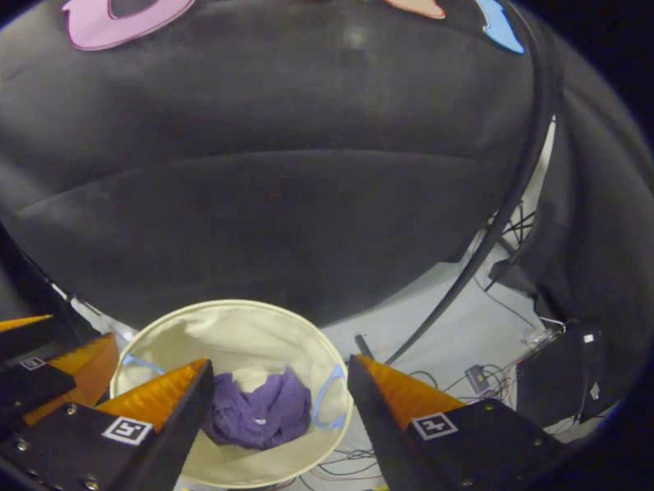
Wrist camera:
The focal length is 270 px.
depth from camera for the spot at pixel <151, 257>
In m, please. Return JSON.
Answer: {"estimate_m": 0.512}
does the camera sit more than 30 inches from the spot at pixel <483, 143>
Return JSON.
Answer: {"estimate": false}
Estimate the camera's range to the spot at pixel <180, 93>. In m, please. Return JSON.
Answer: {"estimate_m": 0.308}
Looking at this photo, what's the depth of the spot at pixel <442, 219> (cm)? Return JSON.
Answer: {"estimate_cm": 67.4}
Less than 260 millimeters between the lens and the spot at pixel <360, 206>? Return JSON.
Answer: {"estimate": false}
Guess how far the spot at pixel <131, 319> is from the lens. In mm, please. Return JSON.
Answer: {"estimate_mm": 574}
